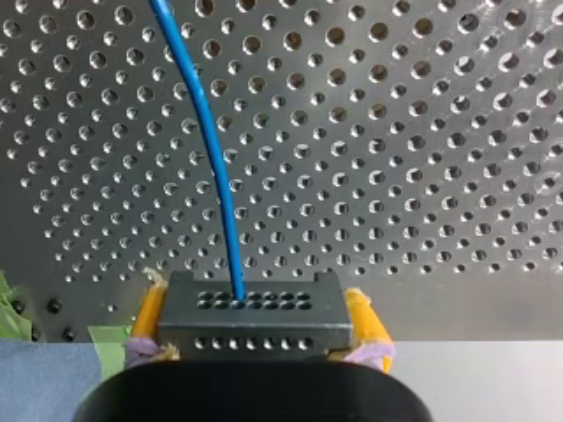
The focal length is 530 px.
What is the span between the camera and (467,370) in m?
0.418

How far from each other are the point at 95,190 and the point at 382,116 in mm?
174

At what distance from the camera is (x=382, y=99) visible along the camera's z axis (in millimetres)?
275

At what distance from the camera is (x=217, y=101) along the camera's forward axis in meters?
0.280

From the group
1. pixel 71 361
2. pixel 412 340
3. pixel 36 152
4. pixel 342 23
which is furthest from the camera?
pixel 71 361

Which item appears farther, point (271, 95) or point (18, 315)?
point (18, 315)

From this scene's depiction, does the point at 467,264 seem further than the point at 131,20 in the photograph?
Yes

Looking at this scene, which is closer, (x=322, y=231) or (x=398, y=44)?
(x=398, y=44)

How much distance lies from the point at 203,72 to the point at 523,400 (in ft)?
1.216

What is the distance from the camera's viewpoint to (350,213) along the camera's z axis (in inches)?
12.51

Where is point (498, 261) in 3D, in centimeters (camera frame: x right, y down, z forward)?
(13.2, 3.1, 33.3)

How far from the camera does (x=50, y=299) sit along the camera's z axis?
1.242 feet

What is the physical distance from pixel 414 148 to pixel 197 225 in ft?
0.455

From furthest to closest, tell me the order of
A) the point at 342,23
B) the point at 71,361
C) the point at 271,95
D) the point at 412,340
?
the point at 71,361, the point at 412,340, the point at 271,95, the point at 342,23

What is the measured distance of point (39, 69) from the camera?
0.901ft

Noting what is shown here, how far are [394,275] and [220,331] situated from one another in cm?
24.6

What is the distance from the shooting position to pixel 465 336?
0.374 meters

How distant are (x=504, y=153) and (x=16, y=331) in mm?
364

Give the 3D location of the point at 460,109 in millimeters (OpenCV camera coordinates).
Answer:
(90, -51, 278)

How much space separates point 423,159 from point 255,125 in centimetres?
9.3

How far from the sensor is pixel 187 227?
331 millimetres

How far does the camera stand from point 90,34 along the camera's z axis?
0.262 metres

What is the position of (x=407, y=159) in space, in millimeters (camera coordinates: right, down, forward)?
(68, -28, 295)
